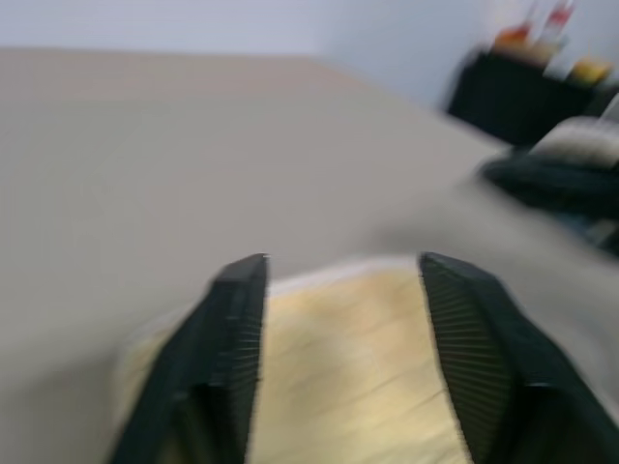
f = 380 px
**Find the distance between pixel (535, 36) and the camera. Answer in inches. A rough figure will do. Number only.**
43

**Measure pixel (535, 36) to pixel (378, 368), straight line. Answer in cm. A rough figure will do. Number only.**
128

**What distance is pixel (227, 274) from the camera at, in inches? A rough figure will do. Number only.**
3

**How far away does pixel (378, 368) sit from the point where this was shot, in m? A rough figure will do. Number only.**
0.19

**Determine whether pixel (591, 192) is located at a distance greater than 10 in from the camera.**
no

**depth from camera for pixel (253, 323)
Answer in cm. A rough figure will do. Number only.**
8

